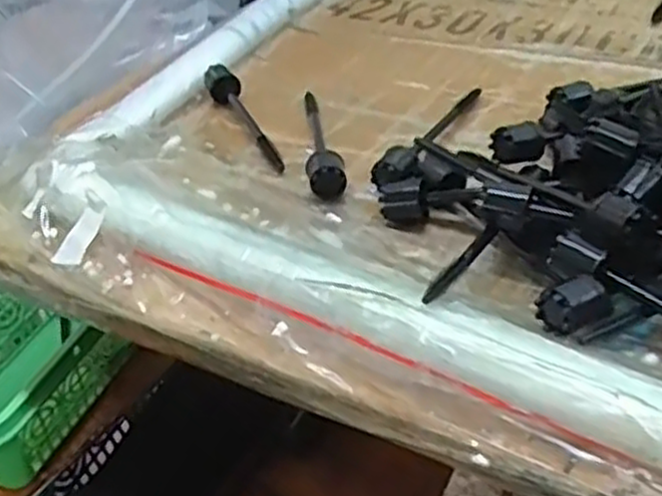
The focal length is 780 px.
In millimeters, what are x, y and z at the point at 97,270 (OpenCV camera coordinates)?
(-86, 8, 288)

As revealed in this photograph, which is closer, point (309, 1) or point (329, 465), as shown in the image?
point (329, 465)

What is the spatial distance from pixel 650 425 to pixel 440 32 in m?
0.28

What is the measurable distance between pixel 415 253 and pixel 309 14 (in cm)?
21.9

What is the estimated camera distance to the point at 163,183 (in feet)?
1.01

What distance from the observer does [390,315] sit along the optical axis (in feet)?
0.75

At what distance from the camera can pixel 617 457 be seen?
0.19 meters

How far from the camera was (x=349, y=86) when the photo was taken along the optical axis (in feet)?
1.23

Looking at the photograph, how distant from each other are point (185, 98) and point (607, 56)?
20.5 cm

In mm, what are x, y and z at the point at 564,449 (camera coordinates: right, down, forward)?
(61, 52, 200)

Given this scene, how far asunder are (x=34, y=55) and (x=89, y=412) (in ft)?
0.96

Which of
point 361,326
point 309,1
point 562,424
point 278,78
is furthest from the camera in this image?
point 309,1

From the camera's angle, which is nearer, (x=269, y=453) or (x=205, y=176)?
(x=205, y=176)

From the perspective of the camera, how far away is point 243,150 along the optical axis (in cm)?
34.2

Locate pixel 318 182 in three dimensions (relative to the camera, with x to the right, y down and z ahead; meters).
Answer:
(-0.005, -0.025, 0.297)

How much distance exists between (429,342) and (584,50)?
0.741ft

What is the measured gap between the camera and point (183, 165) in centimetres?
32.3

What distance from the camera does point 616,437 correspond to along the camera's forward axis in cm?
19.2

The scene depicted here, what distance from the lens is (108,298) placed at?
0.28 m

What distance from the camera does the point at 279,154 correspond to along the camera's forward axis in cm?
32.9

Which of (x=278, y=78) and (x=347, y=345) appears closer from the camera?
(x=347, y=345)

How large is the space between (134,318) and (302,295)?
0.216ft

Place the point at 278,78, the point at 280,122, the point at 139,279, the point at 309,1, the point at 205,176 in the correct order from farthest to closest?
the point at 309,1 → the point at 278,78 → the point at 280,122 → the point at 205,176 → the point at 139,279
